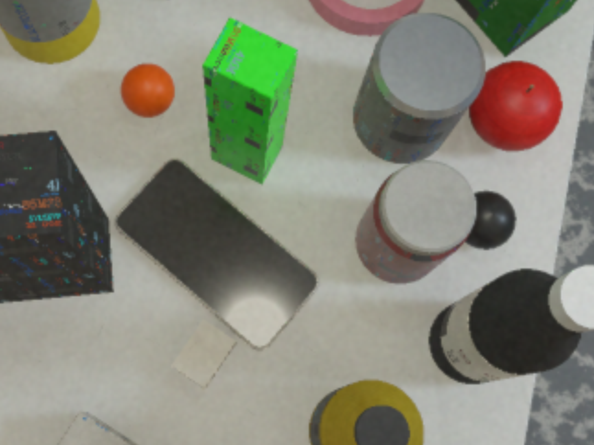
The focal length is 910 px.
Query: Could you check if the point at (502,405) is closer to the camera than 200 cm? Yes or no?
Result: yes
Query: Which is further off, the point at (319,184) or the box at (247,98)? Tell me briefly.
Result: The point at (319,184).
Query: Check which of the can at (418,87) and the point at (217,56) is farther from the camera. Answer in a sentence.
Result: The can at (418,87) is the farther one.
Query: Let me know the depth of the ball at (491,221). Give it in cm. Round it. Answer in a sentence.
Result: It's 64 cm away.
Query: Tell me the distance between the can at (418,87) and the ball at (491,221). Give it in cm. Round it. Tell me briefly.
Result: Just about 12 cm.
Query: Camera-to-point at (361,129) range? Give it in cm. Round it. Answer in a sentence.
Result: It's 67 cm away.
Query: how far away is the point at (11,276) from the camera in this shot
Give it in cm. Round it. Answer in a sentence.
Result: It's roughly 55 cm from the lens.
